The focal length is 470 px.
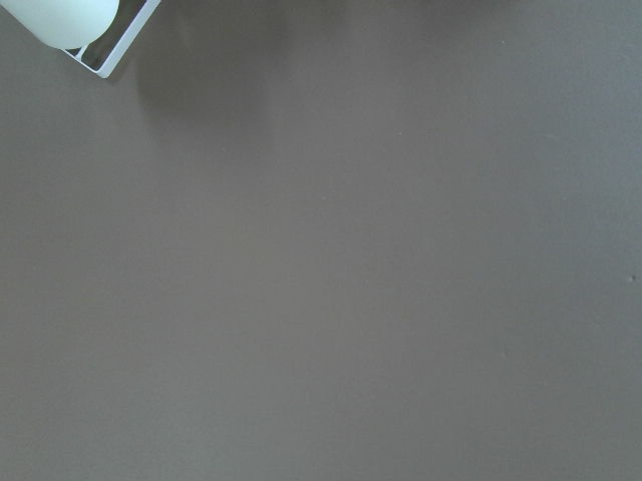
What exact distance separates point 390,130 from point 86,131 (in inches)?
10.82

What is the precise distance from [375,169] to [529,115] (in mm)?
138

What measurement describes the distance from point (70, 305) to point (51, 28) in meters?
0.232

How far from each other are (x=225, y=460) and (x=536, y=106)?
40.8 centimetres

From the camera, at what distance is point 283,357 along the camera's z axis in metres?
0.408

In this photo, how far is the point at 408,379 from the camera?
15.77 inches

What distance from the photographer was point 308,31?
413mm

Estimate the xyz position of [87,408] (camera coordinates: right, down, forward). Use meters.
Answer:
(-0.210, 0.149, 0.419)

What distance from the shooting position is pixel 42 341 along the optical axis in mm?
423

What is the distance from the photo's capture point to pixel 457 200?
0.401 m

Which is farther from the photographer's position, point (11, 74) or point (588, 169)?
point (11, 74)

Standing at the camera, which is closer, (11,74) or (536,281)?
(536,281)

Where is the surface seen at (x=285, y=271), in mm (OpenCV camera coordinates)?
(-32, 25, 410)

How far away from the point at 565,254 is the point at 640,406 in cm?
14.1

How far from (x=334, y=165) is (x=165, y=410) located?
26.4cm

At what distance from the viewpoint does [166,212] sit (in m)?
0.418

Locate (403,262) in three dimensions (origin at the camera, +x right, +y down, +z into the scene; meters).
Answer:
(0.071, 0.016, 0.403)

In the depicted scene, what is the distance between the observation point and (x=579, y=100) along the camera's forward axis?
396mm

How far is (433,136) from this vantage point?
0.404 meters

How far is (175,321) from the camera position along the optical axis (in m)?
0.415

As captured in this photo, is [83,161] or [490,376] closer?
[490,376]
